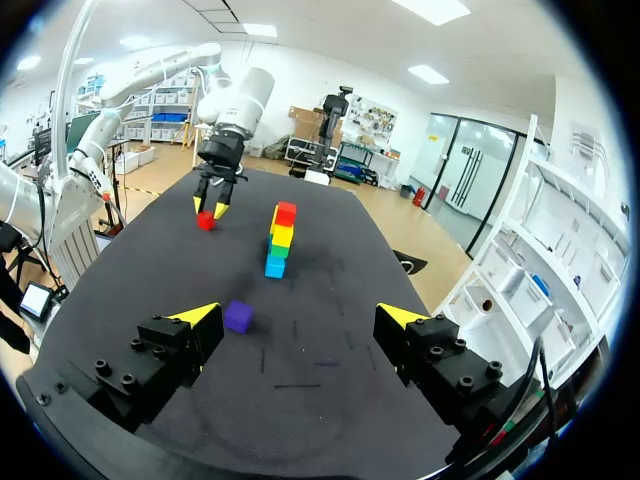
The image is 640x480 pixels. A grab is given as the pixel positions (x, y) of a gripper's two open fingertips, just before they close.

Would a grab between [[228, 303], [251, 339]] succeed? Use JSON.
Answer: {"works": true}

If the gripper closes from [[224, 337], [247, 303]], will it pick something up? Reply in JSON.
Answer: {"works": true}

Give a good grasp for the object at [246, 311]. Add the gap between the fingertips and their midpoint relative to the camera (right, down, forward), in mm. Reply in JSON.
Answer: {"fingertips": [[222, 313], [256, 328]], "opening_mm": 53, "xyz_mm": [-92, 120, 262]}

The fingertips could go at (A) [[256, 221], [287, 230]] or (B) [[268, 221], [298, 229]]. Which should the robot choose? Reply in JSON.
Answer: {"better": "B", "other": "finger_hits_object"}

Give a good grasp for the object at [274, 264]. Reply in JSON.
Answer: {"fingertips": [[267, 224], [297, 229]]}

